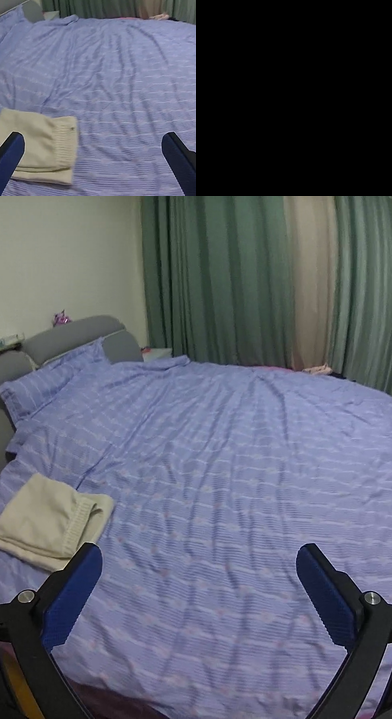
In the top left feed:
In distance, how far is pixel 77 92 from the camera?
0.700 metres

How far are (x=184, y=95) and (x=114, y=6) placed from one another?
1937mm

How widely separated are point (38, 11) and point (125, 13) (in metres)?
1.295

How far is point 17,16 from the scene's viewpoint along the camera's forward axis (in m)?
1.035

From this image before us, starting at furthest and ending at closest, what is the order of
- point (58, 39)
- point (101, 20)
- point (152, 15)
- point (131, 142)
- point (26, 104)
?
point (152, 15)
point (101, 20)
point (58, 39)
point (26, 104)
point (131, 142)

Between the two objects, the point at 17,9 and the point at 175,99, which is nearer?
the point at 175,99

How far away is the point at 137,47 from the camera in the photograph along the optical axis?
979 mm

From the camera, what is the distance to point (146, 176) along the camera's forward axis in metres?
0.442

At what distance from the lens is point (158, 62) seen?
2.775 ft

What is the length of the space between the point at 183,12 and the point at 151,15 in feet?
1.715

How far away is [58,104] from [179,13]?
2304mm

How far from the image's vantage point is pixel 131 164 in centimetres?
47.5

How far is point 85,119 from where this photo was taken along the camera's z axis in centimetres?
60.9

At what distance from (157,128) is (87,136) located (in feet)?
0.814

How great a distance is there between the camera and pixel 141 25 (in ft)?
4.278

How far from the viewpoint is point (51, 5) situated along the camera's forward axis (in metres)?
2.120

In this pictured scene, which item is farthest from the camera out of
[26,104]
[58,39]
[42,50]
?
[58,39]

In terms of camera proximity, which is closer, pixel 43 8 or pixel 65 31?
pixel 65 31

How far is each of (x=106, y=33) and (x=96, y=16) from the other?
1.268 m

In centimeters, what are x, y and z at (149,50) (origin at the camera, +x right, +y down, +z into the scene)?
(31.4, -28.8, 95.6)

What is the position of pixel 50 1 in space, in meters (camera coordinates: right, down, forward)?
(-0.696, -1.399, 2.081)

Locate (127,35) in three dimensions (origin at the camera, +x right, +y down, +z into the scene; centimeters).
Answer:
(21.3, -45.2, 113.8)

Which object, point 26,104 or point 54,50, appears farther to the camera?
point 54,50
